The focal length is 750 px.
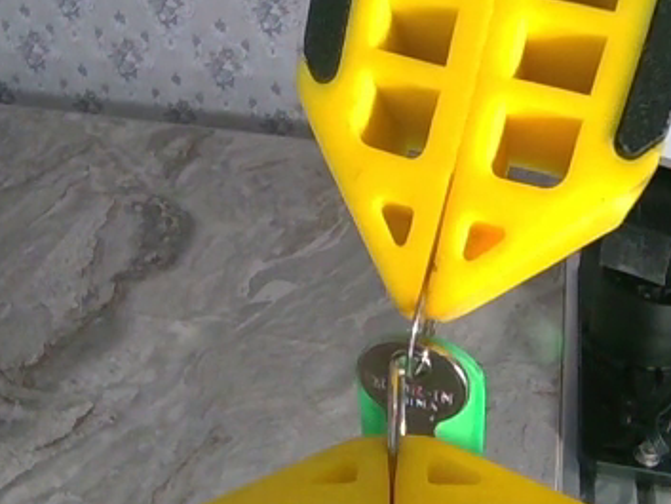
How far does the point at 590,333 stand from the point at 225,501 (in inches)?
16.17

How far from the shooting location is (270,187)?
657mm

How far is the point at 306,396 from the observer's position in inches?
17.95

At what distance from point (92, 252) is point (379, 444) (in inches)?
20.78

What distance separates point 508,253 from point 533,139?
17 millimetres

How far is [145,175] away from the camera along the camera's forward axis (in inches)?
26.62

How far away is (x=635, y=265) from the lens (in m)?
0.389

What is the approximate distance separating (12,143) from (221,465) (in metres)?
0.457

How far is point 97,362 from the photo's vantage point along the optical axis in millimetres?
484

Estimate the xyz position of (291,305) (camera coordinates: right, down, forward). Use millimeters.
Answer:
(-30, 36, 525)

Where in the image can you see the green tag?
[474,426]

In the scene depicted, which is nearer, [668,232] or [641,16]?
[641,16]

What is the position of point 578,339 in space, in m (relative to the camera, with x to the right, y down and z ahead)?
(0.156, 0.056, 0.472)

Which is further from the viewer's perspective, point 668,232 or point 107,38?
point 107,38

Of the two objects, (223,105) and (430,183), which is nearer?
(430,183)

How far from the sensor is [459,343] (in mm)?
489

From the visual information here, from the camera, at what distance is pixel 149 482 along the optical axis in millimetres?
409

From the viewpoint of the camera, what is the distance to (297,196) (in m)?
0.641

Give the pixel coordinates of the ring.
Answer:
[396, 411]
